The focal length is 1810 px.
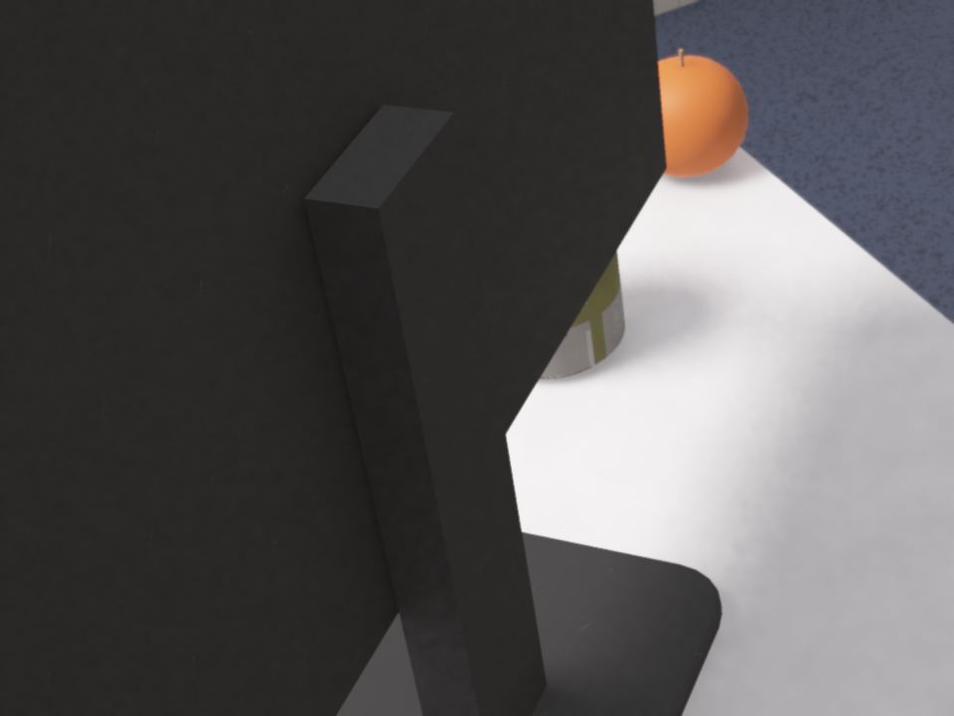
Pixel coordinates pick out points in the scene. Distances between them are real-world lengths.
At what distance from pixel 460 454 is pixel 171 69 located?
0.197m

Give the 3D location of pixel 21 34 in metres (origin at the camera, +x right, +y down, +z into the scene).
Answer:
(-0.104, -0.074, 0.415)

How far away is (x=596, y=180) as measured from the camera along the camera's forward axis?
2.550 feet

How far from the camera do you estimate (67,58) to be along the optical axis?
431mm

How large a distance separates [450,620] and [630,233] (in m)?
0.401

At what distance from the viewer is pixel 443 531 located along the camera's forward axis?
61.5 cm

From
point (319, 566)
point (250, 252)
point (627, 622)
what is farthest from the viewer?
point (627, 622)

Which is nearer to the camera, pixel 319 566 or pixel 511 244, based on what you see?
pixel 319 566

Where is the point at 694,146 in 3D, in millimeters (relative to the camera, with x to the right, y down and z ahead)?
(119, -116, 996)

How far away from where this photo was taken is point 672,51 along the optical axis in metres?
2.414

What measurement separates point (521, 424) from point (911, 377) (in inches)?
7.45

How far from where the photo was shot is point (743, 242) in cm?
97.8

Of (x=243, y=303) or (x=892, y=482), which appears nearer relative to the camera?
(x=243, y=303)

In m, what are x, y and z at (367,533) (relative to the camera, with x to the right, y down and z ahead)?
(-0.038, 0.060, 0.622)

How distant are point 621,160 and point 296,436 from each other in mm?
289

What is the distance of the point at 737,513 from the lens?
815 mm

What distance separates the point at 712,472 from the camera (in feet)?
2.749

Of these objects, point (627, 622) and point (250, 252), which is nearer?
point (250, 252)

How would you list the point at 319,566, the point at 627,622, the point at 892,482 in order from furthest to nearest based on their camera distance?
the point at 892,482, the point at 627,622, the point at 319,566

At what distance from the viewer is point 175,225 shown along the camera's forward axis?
485mm

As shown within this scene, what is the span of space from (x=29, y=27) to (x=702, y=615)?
0.433m

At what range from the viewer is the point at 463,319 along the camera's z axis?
1.979 ft

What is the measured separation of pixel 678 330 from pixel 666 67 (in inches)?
6.68
